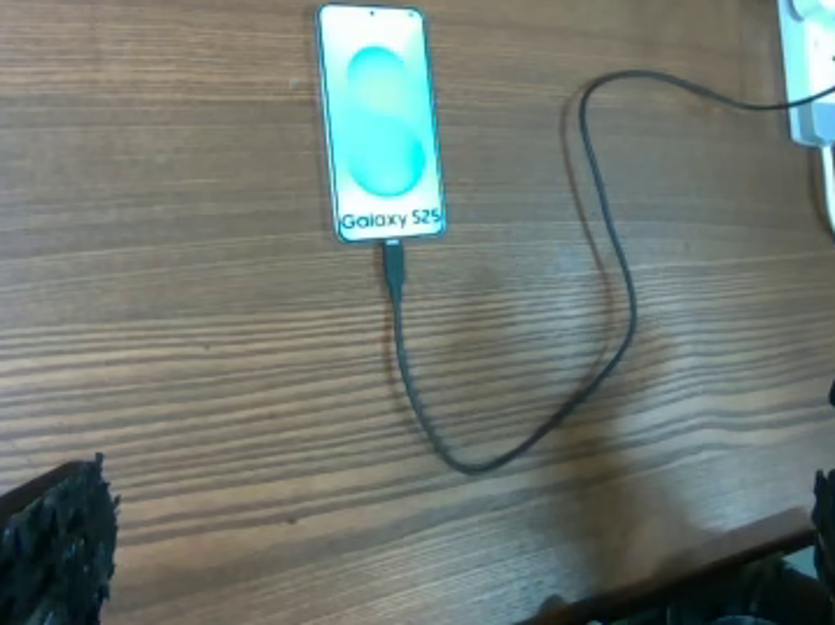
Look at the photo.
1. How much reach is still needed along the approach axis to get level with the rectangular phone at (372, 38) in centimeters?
40.4 cm.
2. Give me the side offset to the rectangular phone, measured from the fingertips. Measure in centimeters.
Left: 6.7 cm.
